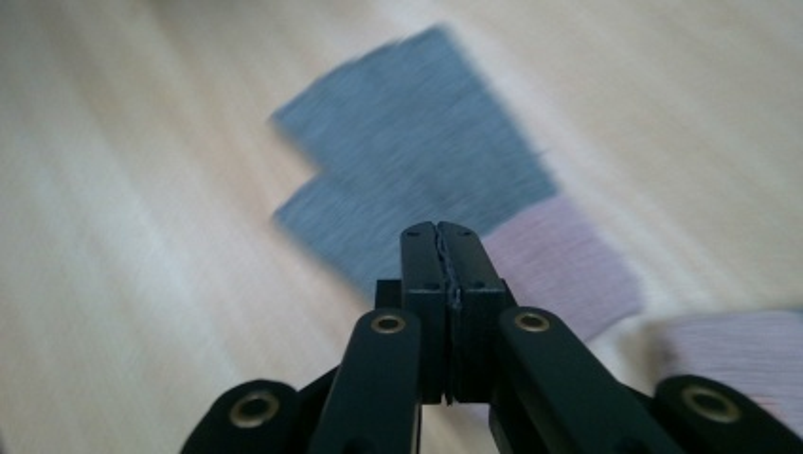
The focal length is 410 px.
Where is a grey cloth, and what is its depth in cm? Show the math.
Location: (400, 123)
Edges: (284, 226), (494, 102)
Size in the image = sqrt((494 - 284)^2 + (226 - 102)^2) = 244 px
Physical size ≈ 10.5 cm
Depth = focal length * physical size / size in the image = 410 * 10.5 / 244 = 17.6 cm
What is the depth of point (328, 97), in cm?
18.3
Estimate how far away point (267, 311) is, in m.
0.160
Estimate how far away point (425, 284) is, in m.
0.076
